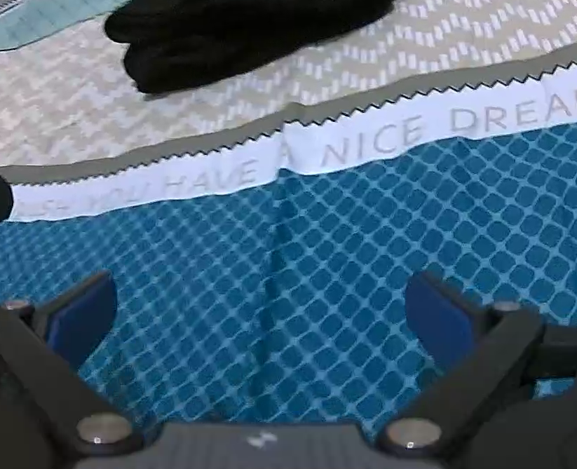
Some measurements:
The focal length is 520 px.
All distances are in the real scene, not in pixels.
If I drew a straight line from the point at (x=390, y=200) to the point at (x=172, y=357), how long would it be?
around 5.4 inches
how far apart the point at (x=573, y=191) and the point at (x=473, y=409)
around 7.6 inches
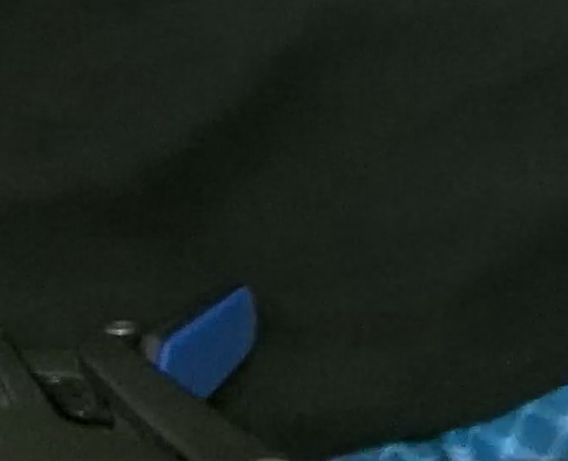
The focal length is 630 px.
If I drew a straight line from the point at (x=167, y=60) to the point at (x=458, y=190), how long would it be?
around 3.7 inches
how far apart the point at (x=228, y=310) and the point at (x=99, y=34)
around 4.3 inches
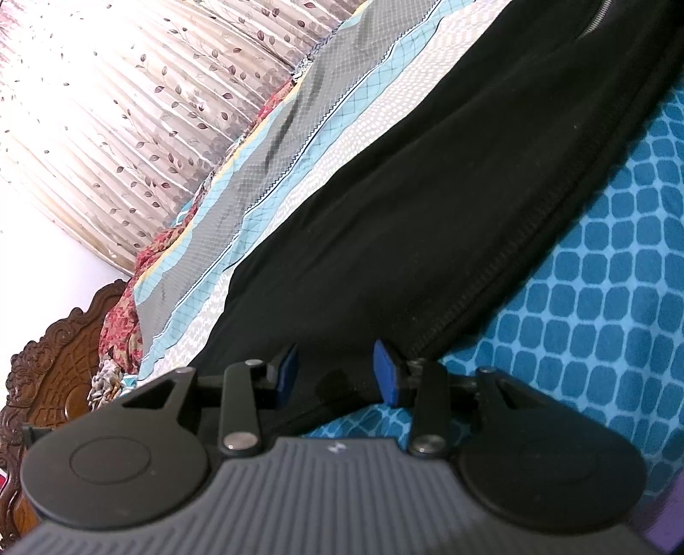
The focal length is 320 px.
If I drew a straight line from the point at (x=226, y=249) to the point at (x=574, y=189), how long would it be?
around 27.4 inches
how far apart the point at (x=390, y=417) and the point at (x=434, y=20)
around 23.5 inches
